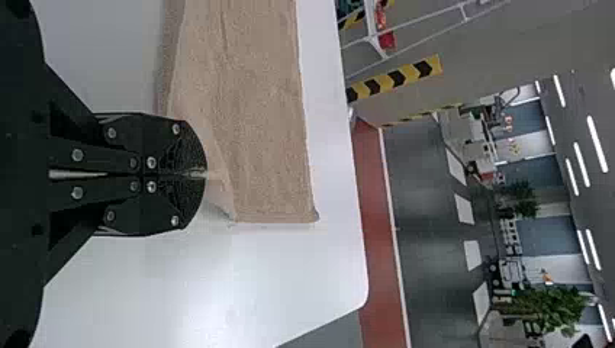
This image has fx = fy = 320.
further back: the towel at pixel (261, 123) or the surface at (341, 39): surface at (341, 39)
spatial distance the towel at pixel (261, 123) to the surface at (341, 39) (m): 2.42
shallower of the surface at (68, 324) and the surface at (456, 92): surface at (68, 324)
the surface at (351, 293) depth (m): 0.52
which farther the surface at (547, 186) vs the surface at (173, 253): surface at (547, 186)
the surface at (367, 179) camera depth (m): 2.91
